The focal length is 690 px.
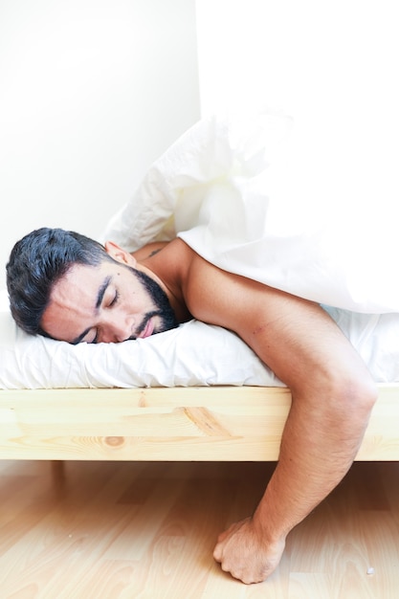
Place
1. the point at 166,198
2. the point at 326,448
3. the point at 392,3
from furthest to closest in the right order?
the point at 392,3, the point at 166,198, the point at 326,448

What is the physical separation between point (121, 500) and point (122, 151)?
1458 mm

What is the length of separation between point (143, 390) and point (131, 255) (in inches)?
20.6

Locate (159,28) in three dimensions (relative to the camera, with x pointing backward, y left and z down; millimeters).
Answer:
(-2494, 145, -981)

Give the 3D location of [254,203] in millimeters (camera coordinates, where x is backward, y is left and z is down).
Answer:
(-1257, -101, -175)

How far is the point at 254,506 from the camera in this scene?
1.47 m

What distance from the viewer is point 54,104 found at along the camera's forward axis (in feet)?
8.70

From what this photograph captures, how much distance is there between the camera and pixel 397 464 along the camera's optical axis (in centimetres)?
181

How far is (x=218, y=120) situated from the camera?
141 cm

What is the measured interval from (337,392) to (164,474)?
2.66 ft

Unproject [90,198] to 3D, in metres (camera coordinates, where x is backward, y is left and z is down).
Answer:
(-2.65, 0.42, -0.39)

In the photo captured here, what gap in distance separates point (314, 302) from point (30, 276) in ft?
1.77

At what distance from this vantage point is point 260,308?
1.18 metres

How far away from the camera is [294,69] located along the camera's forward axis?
232 centimetres

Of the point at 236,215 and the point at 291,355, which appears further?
the point at 236,215

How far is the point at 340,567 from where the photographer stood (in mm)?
1175

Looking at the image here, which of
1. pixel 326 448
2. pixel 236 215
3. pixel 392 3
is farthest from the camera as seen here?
pixel 392 3

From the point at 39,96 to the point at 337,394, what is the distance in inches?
79.5

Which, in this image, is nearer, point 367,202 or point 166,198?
point 367,202

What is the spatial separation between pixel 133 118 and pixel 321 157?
4.66ft

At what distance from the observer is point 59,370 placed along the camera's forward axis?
1.28m

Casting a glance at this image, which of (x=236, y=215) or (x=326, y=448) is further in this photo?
(x=236, y=215)

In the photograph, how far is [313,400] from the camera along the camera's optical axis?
1.10 metres
